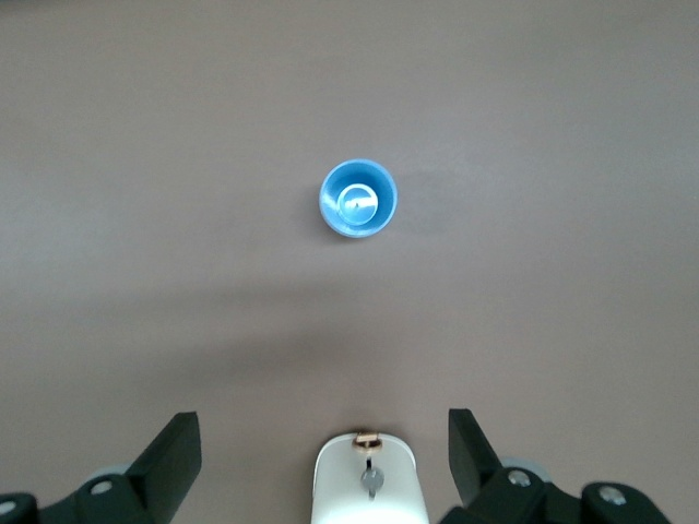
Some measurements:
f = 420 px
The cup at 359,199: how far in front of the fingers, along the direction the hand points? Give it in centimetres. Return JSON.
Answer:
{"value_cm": 40.0}
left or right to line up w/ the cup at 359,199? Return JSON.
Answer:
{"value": "right"}
